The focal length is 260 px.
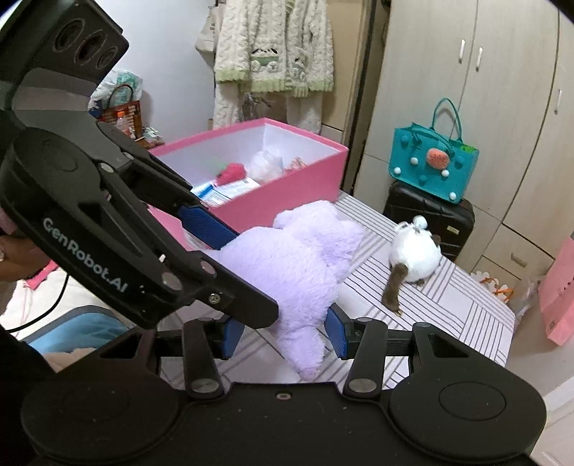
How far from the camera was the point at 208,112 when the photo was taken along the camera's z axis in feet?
4.948

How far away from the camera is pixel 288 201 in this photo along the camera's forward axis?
370mm

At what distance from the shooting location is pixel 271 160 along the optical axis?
0.488 metres

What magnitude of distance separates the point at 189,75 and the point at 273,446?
1.718 metres

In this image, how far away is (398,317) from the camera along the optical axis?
12.39 inches

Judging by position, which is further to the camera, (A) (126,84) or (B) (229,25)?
(A) (126,84)

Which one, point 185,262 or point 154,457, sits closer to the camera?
point 154,457

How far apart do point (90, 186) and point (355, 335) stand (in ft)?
0.376

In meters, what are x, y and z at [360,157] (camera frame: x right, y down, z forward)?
(0.368, -0.434, 1.182)

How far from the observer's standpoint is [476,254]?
39.23 inches

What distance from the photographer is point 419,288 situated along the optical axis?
1.162 ft

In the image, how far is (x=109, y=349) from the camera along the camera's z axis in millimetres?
67

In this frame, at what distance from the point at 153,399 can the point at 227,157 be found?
1.671 ft

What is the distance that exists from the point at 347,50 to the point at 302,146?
0.943m

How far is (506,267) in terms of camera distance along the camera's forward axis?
2.980 feet

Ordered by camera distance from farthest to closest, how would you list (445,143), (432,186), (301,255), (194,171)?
(432,186)
(445,143)
(194,171)
(301,255)

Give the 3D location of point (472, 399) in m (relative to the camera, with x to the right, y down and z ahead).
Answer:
(0.042, 0.033, 0.040)

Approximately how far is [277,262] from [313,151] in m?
0.390

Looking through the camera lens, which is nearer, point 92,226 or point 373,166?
point 92,226

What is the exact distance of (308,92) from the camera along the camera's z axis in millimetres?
1098

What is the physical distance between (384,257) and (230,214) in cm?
24.7

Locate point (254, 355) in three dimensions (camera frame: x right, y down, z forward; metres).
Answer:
(-0.030, 0.111, 0.264)

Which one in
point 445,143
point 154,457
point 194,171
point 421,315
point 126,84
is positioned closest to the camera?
point 154,457
